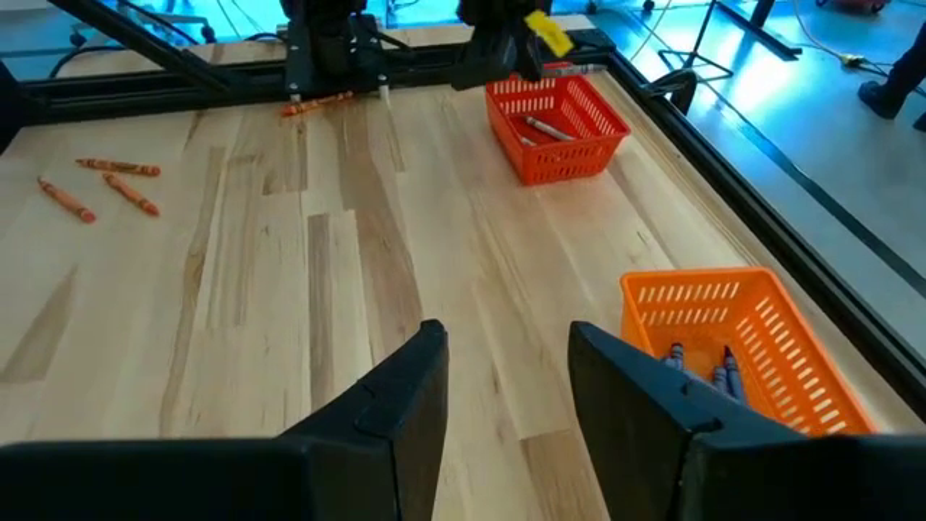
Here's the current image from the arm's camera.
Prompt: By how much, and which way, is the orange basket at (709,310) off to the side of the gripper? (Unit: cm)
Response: Right: 16.8 cm

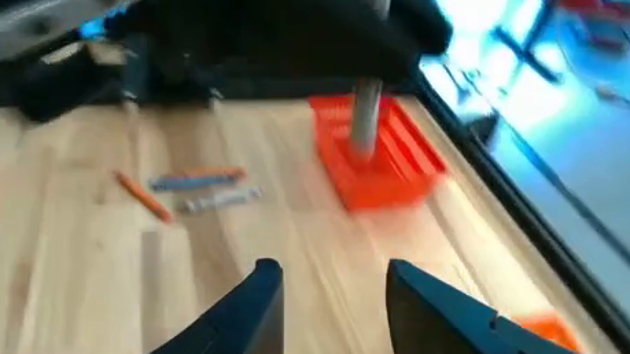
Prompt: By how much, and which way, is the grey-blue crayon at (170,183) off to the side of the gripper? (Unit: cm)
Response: Left: 15.0 cm

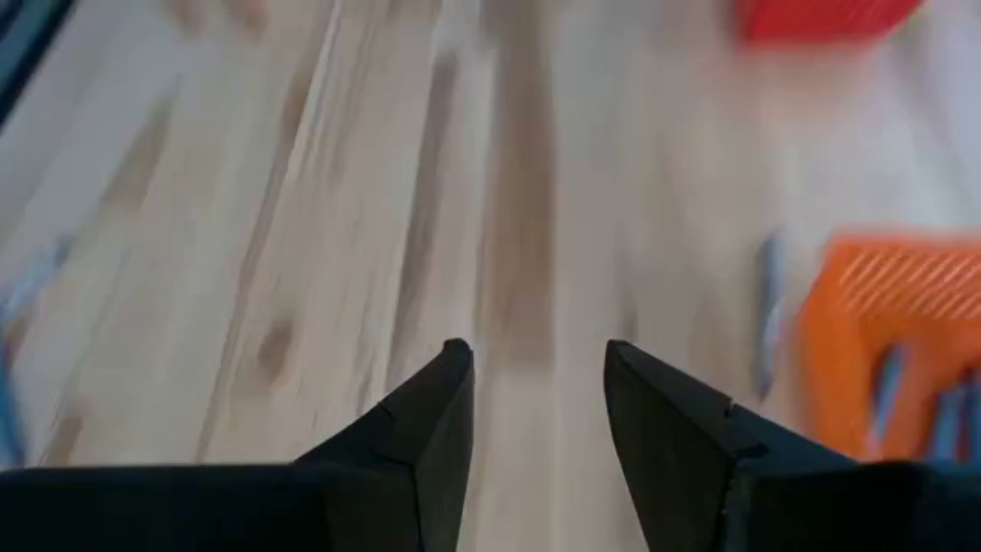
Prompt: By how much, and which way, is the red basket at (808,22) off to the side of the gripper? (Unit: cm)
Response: Right: 18.5 cm

